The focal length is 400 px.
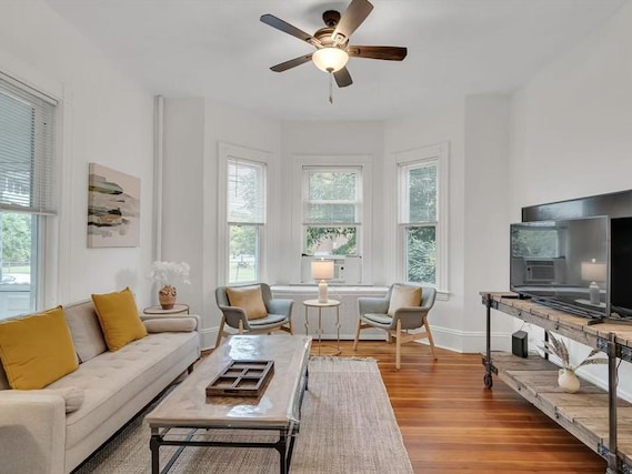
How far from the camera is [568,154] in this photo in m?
3.49

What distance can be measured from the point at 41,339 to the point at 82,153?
67.7 inches

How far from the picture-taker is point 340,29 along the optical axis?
2597 millimetres

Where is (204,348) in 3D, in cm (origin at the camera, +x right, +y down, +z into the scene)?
(-129, 129, 469)

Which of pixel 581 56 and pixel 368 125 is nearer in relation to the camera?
pixel 581 56

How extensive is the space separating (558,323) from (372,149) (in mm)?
3478

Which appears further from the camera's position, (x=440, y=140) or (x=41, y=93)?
(x=440, y=140)

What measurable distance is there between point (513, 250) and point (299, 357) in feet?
6.75

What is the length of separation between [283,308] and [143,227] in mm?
1797

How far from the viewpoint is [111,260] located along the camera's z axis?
381cm

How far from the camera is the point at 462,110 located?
181 inches

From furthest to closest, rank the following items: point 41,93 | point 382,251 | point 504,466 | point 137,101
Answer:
point 382,251
point 137,101
point 41,93
point 504,466

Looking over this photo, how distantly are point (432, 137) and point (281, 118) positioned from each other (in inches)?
78.2

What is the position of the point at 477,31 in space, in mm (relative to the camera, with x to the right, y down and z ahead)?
(1291, -1647, 3193)

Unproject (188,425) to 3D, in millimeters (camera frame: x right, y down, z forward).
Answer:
(-583, 862, 1841)

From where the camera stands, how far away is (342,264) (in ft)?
17.8

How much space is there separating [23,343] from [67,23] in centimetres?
246

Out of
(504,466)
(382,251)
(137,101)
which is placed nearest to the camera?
(504,466)

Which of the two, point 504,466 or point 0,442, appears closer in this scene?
point 0,442

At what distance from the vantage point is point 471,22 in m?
3.06

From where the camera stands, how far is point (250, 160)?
5182mm

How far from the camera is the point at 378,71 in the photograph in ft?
13.0

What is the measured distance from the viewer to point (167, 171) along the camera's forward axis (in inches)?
185
